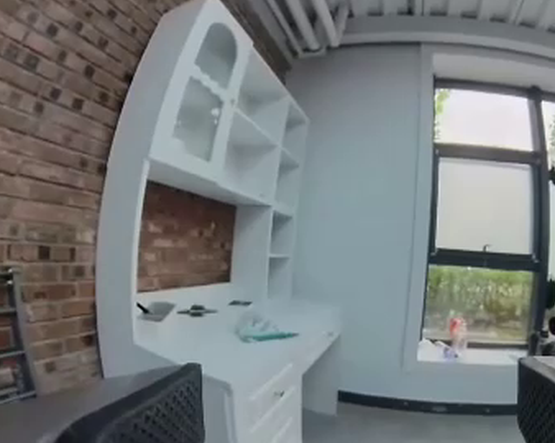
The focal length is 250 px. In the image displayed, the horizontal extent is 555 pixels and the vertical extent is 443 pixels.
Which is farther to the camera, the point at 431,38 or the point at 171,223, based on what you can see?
the point at 431,38

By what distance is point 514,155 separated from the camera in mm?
1302

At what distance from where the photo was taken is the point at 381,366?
134.0cm

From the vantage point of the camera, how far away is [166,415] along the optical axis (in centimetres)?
8.4

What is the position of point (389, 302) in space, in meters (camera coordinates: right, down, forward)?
(0.675, 0.510, 1.377)

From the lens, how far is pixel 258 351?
2.211 feet

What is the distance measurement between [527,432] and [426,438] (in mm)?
1587

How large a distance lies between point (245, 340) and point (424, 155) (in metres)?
1.482

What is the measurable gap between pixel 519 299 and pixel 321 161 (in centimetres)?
182.3

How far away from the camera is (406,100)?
4.977 feet

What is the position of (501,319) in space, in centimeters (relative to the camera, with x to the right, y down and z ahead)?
(158.9, 72.2, 123.4)

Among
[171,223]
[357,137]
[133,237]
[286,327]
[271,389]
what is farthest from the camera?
[357,137]

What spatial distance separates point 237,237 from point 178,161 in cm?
66.9

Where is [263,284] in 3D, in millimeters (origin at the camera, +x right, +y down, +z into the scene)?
(-80, 323, 1299)

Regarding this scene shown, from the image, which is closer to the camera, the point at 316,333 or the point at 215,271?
the point at 316,333

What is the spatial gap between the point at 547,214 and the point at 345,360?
6.051 ft

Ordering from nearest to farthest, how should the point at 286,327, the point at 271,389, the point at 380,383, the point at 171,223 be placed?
1. the point at 271,389
2. the point at 286,327
3. the point at 171,223
4. the point at 380,383

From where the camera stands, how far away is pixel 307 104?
1.840m

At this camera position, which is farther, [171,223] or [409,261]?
[409,261]

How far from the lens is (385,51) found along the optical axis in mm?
1654

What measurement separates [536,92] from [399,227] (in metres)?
1.772

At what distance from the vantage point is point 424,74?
1483 millimetres

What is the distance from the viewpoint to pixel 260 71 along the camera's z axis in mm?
1204
